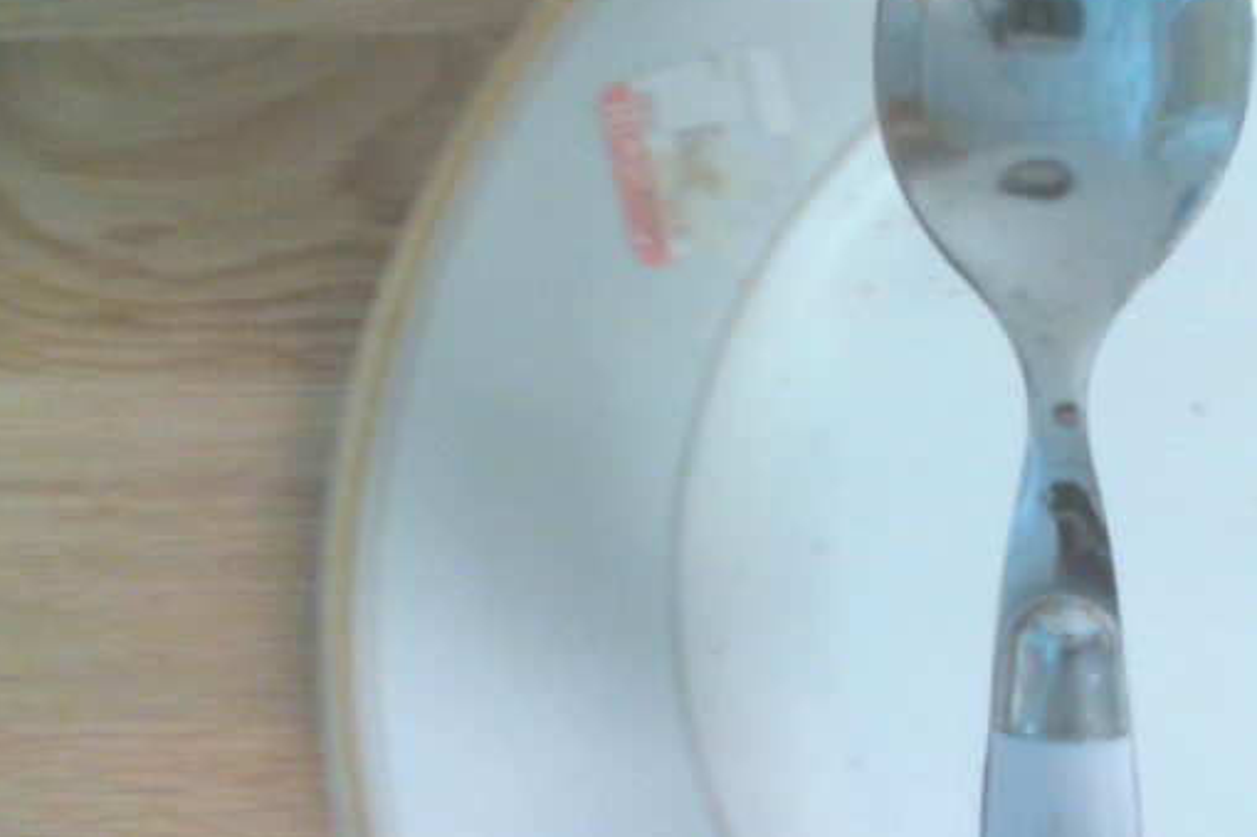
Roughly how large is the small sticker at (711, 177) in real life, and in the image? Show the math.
True size ≈ 2.7 cm
Endpoints: (684, 66), (729, 246)
Size in the image = √((729 - 684)² + (246 - 66)²) = 186 px
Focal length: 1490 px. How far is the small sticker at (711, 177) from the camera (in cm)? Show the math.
Distance = focal length · true size / size in the image = 1490 · 2.7 / 186 = 21.6 cm
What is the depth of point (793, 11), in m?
0.22
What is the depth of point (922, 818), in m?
0.22
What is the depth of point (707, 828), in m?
0.22
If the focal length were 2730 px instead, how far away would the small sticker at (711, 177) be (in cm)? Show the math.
Distance = focal length · true size / size in the image = 2730 · 2.7 / 186 = 39.6 cm
